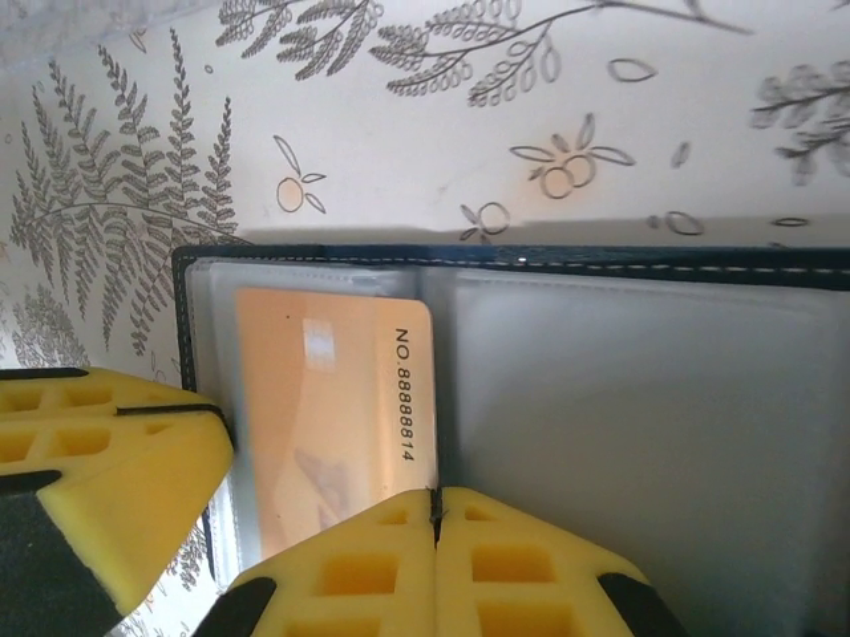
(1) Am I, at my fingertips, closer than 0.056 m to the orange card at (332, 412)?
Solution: yes
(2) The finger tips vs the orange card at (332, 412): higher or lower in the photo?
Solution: lower
